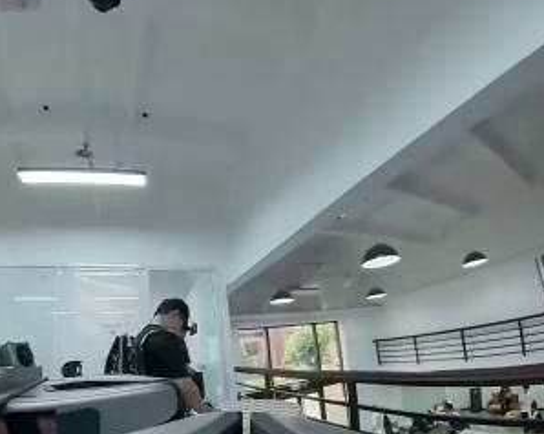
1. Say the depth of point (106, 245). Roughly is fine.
3.2 m
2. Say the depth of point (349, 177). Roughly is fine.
1.8 m
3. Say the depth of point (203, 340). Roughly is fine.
3.4 m
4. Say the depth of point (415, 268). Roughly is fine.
6.2 m
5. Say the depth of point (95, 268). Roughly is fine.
3.0 m
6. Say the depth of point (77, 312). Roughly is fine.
2.7 m
